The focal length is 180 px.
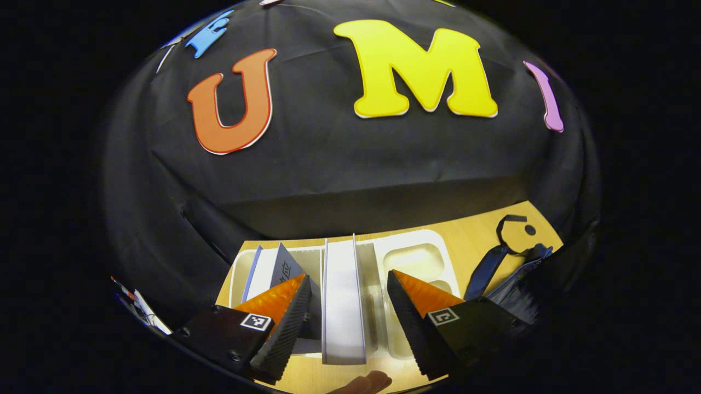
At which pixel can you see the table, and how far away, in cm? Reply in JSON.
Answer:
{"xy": [470, 235], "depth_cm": 39.7}

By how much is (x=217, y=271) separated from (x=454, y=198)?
99.5 cm

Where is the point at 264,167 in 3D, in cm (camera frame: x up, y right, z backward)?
(8.8, -20.5, -37.5)

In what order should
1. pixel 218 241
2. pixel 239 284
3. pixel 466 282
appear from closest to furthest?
1. pixel 239 284
2. pixel 466 282
3. pixel 218 241

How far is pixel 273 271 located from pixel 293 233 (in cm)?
35.3

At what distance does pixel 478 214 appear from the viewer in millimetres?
456

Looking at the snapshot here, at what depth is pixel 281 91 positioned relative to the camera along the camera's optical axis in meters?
0.28

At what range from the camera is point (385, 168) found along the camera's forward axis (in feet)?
1.23

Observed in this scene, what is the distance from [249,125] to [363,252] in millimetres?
384

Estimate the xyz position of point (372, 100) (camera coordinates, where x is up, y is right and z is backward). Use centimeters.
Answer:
(22.7, 4.7, -29.6)

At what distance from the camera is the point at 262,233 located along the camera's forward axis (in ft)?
1.67

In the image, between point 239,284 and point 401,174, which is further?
point 401,174

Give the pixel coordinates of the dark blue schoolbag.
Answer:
[515,279]

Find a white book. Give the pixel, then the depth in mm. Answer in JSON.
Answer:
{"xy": [342, 295], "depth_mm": 130}

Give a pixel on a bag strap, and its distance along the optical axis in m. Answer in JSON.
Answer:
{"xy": [486, 271], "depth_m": 0.280}

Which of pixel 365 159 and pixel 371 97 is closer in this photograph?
pixel 371 97

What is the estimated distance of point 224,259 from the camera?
618mm

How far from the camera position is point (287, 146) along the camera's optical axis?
0.35m

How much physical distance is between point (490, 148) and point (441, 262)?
1.236 ft

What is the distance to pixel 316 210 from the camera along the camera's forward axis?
0.44m

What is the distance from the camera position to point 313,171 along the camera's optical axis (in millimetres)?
383

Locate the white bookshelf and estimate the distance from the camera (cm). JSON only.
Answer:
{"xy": [415, 256], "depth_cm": 22.8}
